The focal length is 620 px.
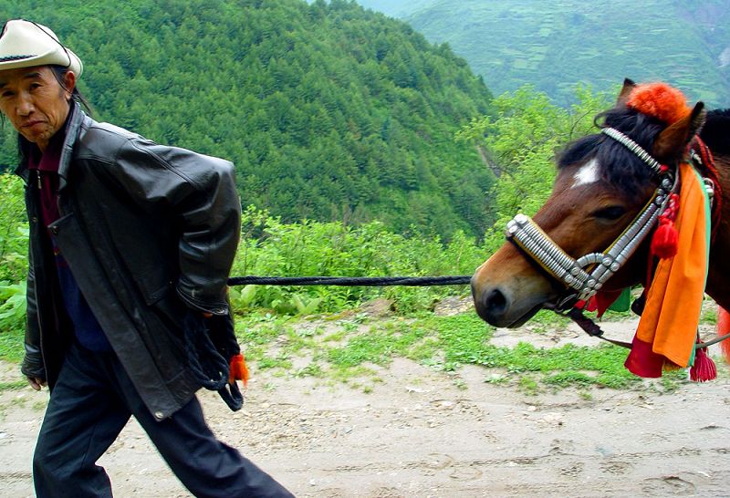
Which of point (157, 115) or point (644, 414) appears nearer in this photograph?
point (644, 414)

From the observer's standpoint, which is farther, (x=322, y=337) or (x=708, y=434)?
(x=322, y=337)

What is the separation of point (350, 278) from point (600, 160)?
137 cm

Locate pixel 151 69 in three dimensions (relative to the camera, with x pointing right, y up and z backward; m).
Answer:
(-16.38, 13.78, -47.84)

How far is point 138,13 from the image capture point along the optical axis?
51.6 metres

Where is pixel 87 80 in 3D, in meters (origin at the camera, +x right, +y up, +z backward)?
(-19.22, 11.65, -43.06)

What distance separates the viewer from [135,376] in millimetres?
2070

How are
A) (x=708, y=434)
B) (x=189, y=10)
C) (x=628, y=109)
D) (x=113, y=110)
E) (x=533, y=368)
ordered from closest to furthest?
(x=628, y=109)
(x=708, y=434)
(x=533, y=368)
(x=113, y=110)
(x=189, y=10)

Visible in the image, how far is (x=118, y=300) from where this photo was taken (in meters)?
2.08

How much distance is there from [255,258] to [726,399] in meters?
4.55

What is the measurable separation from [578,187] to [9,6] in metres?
53.3

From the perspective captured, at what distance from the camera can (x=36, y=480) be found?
2.22 meters

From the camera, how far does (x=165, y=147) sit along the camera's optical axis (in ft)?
6.68

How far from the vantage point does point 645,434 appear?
3.50 m

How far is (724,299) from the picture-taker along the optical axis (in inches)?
95.6

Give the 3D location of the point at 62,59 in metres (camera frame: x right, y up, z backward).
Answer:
(-1.00, 0.62, -2.05)

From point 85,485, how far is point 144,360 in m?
0.55

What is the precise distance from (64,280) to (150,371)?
472 millimetres

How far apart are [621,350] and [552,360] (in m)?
0.54

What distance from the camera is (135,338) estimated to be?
208 centimetres

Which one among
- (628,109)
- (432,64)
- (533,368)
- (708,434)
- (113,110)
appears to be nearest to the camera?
(628,109)

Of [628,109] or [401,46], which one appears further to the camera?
[401,46]

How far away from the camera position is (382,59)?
63000 mm
